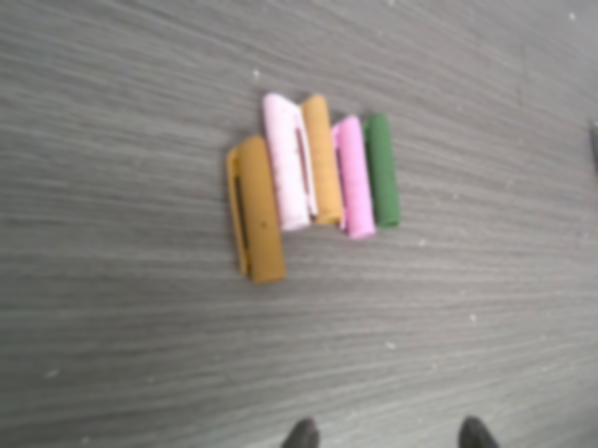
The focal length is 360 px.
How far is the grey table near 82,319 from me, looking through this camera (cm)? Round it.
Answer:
14
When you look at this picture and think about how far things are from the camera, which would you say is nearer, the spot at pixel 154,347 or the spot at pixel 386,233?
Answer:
spot at pixel 154,347
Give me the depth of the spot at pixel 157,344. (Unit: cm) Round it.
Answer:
14
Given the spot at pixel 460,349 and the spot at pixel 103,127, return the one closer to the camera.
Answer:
spot at pixel 103,127
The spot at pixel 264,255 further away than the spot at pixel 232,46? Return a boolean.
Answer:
false
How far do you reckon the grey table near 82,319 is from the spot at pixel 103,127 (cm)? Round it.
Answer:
7
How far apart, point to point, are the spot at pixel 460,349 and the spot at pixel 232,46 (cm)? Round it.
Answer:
19
